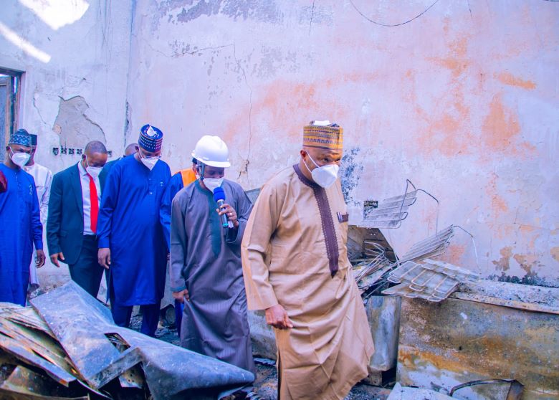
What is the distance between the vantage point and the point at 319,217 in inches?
125

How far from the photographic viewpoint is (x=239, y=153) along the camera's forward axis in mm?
7246

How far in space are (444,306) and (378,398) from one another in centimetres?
90

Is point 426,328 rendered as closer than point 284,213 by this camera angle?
No

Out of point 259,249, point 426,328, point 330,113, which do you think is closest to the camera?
point 259,249

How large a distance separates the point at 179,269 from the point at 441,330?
2.08 meters

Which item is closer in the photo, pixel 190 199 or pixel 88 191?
pixel 190 199

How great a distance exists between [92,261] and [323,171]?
311cm

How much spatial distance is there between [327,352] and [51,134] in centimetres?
599

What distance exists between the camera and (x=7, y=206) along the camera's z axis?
5.20 metres

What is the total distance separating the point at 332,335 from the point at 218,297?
1.43m

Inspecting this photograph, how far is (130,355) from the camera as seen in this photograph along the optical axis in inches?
118

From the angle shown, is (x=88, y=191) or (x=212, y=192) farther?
(x=88, y=191)

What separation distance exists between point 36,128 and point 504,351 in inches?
256

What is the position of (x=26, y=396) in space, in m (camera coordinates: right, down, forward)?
(-1.24, 0.96, 2.59)

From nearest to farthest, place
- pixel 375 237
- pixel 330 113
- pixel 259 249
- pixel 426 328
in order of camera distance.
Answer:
pixel 259 249 → pixel 426 328 → pixel 375 237 → pixel 330 113

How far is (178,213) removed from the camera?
425cm

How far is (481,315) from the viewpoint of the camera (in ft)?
12.4

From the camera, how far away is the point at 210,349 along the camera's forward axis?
421 centimetres

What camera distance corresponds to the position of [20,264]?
5285 mm

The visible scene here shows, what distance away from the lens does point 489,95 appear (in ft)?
17.3

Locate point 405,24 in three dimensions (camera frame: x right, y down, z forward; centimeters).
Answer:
(138, -192, 577)

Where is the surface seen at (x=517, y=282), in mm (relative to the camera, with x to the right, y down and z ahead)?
(2281, 788, 5062)
